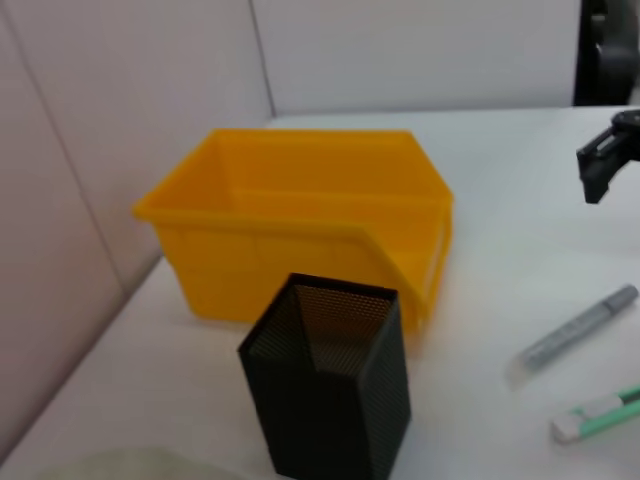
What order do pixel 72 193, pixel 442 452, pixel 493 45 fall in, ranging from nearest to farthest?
pixel 442 452 → pixel 72 193 → pixel 493 45

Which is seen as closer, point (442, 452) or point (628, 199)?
point (442, 452)

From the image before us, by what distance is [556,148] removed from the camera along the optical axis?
67.5 cm

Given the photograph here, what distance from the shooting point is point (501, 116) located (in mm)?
758

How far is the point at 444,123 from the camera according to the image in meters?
0.767

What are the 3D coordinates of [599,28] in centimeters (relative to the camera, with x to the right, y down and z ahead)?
(54.5, -40.8, 117.2)

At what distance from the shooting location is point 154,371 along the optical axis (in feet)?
1.594

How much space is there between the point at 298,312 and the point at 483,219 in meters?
0.268

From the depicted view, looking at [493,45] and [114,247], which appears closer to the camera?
[114,247]

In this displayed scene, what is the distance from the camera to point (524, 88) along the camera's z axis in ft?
2.550

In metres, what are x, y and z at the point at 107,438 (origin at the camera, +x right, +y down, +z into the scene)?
(-0.147, 0.140, 0.439)

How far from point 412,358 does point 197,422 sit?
0.163 m

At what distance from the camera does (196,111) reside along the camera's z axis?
0.683 m

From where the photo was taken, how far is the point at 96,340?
1.788 feet

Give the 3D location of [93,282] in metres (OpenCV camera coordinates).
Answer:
(-0.193, 0.035, 0.540)

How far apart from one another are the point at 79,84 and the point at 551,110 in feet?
1.778

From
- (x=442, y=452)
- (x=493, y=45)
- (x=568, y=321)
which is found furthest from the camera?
(x=493, y=45)

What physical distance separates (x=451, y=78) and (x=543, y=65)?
4.34 inches

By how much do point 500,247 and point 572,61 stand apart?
1.086 ft

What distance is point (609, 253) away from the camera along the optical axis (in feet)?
1.708

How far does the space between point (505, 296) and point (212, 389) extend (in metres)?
0.244

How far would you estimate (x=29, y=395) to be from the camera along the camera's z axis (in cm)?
47.9

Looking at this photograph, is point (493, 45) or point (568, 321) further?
point (493, 45)
